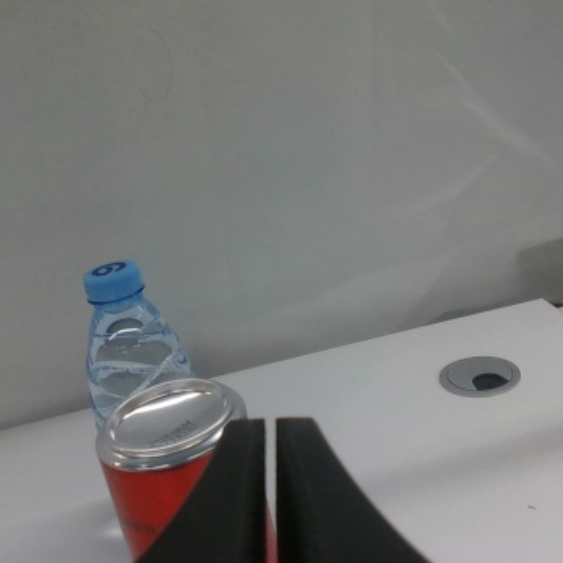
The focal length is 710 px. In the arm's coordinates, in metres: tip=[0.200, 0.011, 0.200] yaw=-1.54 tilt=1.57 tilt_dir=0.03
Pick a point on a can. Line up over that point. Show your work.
Can: pixel (160, 435)
Where the gripper would land: below the image
Gap right in the image ≈ -0.054 m
Gap up in the image ≈ 0.150 m
Image right, in the arm's axes = (cos(yaw), sin(yaw)) = (cos(-1.54), sin(-1.54)) = (0.031, -1.000)
Image up, in the arm's axes = (-sin(yaw), cos(yaw)) = (1.000, 0.031)
Move = gap right × image right + gap up × image up = -0.054 × (0.031, -1.000) + 0.150 × (1.000, 0.031) = (0.148, 0.059) m
Goal = tip + move = (0.200, 0.011) + (0.148, 0.059) = (0.348, 0.070) m
Length of the move = √(0.148² + 0.059²) = 0.159 m
Lined up already (within 0.02 m)? 0.159 ≥ 0.02, so no
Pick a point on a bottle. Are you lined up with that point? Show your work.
Bottle: pixel (135, 358)
Where the gripper would land: below the image
Gap right in the image ≈ -0.085 m
Gap up in the image ≈ 0.259 m
Image right, in the arm's axes = (cos(yaw), sin(yaw)) = (cos(-1.54), sin(-1.54)) = (0.031, -1.000)
Image up, in the arm's axes = (-sin(yaw), cos(yaw)) = (1.000, 0.031)
Move = gap right × image right + gap up × image up = -0.085 × (0.031, -1.000) + 0.259 × (1.000, 0.031) = (0.256, 0.093) m
Goal = tip + move = (0.200, 0.011) + (0.256, 0.093) = (0.456, 0.104) m
Length of the move = √(0.256² + 0.093²) = 0.272 m
Lined up (within 0.02 m)? 0.272 ≥ 0.02, so no
